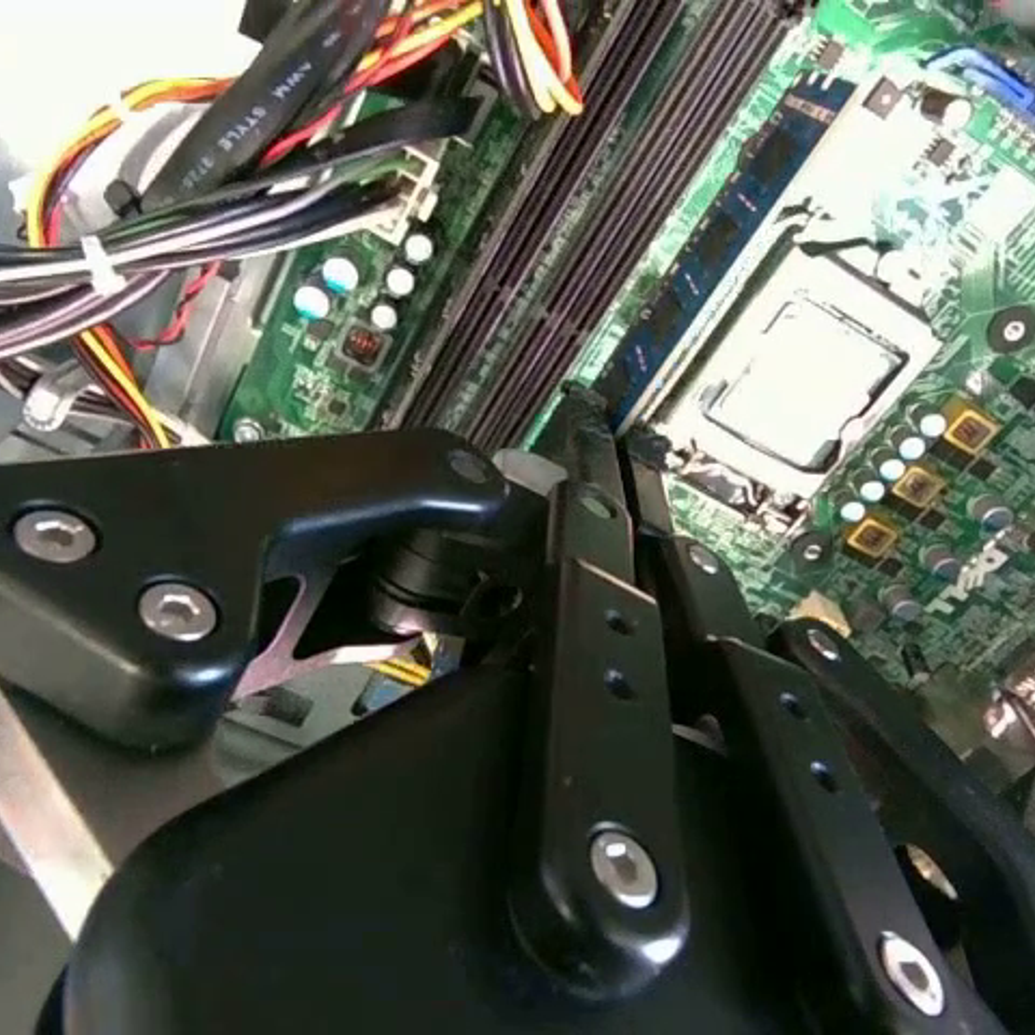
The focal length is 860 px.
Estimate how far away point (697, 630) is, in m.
0.11
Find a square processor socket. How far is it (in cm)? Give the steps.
Position in the image: (816, 356)
Endpoints: (723, 464), (874, 285)
Span in the image = √((874 − 723)² + (464 − 285)²) = 234 px
True span ≈ 5.4 cm
Distance = focal length × true span ÷ span in the image = 860 × 5.4 ÷ 234 = 19.8 cm
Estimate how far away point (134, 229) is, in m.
0.13
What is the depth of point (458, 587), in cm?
11.0
